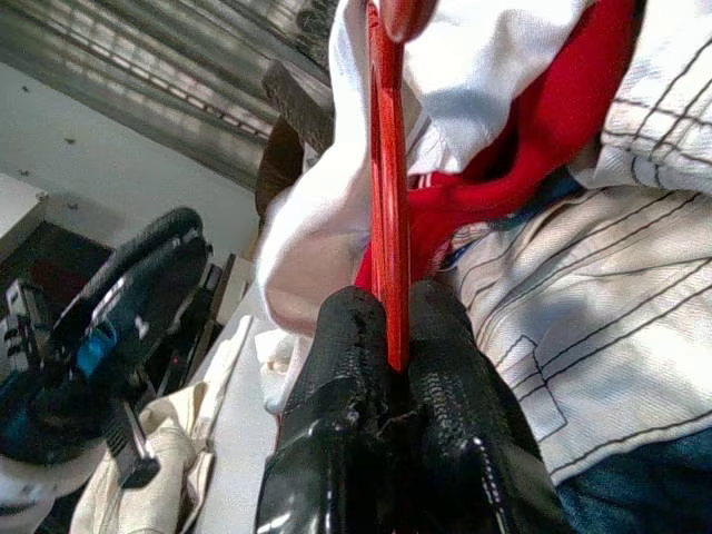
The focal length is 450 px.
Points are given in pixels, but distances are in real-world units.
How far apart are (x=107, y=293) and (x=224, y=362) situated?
61.3cm

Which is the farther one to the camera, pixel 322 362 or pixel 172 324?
pixel 172 324

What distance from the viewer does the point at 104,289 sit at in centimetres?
17.9

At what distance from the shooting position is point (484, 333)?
19.3cm

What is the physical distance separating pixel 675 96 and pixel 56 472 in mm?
274

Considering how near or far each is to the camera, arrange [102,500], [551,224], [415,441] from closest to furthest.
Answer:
[415,441] → [551,224] → [102,500]

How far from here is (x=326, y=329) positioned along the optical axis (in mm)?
74

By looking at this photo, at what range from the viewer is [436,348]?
0.070 metres

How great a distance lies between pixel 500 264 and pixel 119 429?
0.586 ft

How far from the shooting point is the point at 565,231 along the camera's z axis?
166mm

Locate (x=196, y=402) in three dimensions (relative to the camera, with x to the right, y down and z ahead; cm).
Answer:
(-26.5, 23.3, 74.7)

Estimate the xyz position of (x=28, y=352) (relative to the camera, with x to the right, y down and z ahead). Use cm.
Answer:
(-13.1, 3.6, 18.0)

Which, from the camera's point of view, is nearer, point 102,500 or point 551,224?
point 551,224

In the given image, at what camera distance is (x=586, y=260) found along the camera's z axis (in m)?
0.158

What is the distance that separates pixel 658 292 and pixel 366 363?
0.109 meters

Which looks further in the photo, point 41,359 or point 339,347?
point 41,359

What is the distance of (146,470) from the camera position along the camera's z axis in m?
0.181

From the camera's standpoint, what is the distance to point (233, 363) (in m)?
0.739

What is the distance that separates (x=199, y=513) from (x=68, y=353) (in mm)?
452

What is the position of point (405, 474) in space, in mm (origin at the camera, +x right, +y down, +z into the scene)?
(7, 29, 60)

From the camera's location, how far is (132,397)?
0.200 metres

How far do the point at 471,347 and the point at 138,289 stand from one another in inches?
5.97

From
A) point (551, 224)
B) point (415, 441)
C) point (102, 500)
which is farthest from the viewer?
point (102, 500)
